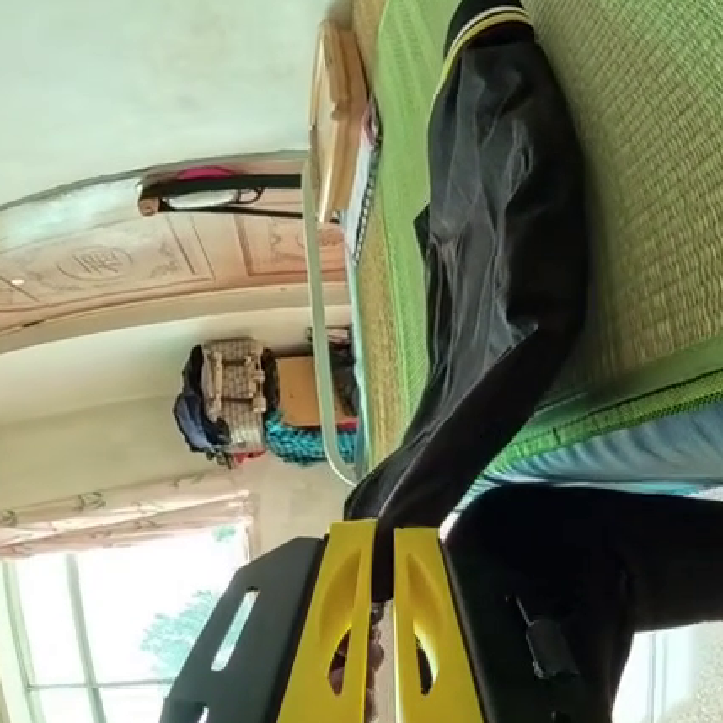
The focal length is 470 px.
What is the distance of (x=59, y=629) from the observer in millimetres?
2508

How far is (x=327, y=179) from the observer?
923 millimetres

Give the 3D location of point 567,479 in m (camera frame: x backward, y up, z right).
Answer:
(-0.331, -0.081, 0.157)

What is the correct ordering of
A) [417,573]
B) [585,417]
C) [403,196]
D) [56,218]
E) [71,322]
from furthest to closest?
[71,322] > [56,218] > [403,196] > [585,417] > [417,573]

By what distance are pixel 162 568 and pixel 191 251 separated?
206.2 centimetres

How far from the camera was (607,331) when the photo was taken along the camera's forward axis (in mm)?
233

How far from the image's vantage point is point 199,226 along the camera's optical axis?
62.43 inches

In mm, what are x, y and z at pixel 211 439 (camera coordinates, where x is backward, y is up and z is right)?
(-2102, -327, -691)

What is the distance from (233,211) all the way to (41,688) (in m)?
3.418

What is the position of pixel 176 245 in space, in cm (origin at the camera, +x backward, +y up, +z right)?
(-166.8, 45.1, -65.1)

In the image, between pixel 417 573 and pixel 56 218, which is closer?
pixel 417 573

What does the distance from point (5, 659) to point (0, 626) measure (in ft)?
0.809

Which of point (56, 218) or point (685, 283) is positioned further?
point (56, 218)

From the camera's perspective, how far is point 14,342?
1931mm

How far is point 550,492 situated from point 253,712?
1.172ft

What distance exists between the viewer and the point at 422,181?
0.553 meters

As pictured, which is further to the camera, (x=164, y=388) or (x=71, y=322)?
(x=164, y=388)

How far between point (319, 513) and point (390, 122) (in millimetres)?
2455

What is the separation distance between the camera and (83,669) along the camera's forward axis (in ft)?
7.989

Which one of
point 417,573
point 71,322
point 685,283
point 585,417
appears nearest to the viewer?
point 417,573

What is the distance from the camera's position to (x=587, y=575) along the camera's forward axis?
317 millimetres

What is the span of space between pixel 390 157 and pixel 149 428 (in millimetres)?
2603

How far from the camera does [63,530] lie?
100.02 inches
